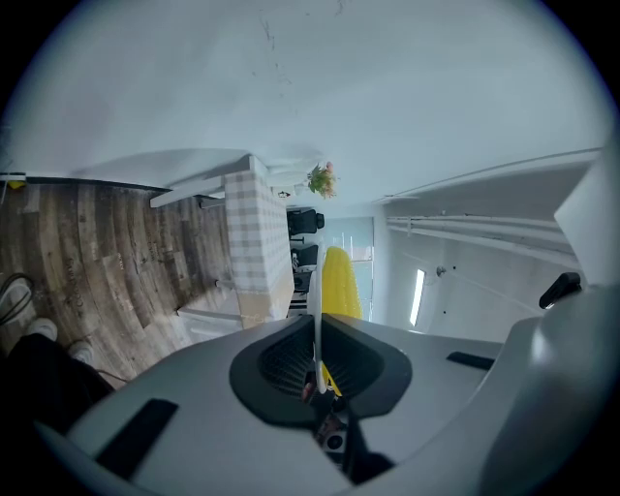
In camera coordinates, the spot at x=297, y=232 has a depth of 2.74 m.
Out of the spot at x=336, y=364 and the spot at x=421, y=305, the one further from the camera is the spot at x=421, y=305.
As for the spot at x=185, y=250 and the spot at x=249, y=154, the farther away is the spot at x=185, y=250.
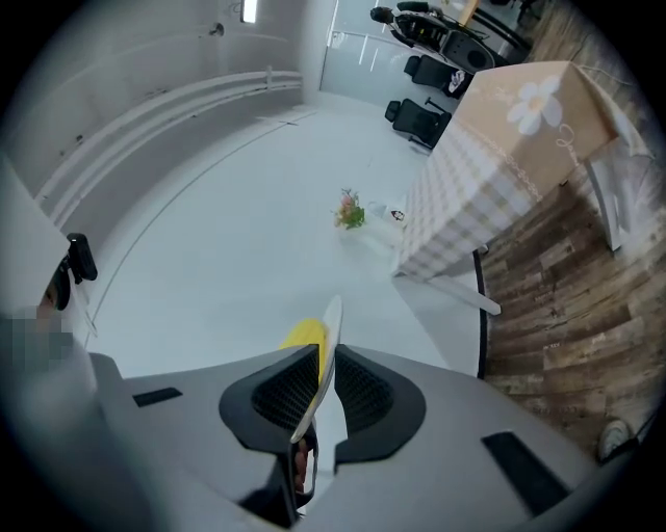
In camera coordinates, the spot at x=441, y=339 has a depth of 0.63 m.
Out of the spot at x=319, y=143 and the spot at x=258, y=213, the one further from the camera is the spot at x=319, y=143.
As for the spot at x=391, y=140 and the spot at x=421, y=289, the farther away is the spot at x=391, y=140.
